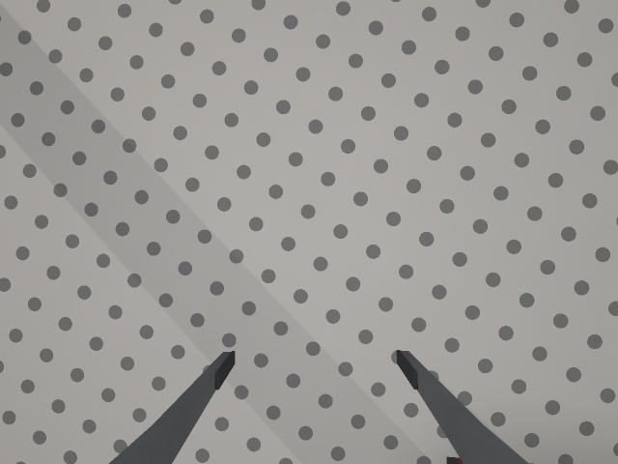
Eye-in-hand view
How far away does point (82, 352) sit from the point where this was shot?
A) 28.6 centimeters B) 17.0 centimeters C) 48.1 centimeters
B
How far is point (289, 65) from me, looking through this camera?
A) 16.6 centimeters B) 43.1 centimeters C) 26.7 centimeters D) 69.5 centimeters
A
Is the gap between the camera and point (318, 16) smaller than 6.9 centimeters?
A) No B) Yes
A
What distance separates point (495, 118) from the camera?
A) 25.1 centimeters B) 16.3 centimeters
B
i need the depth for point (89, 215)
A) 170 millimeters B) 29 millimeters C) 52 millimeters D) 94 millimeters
A
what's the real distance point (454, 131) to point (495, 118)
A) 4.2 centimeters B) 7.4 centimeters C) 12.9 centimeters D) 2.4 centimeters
D
